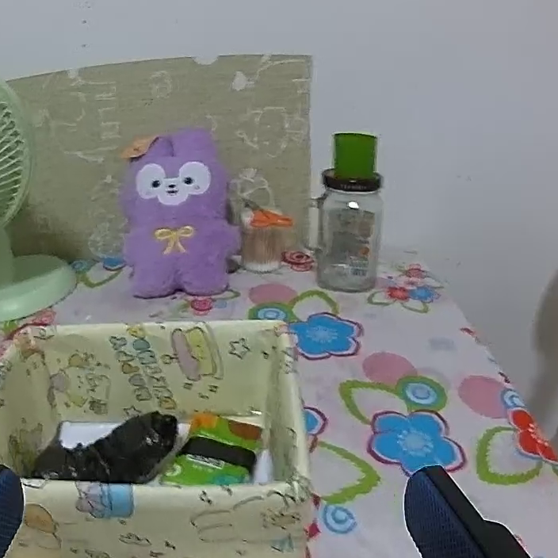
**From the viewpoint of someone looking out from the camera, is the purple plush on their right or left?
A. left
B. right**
A

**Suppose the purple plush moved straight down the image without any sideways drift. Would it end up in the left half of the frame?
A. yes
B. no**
A

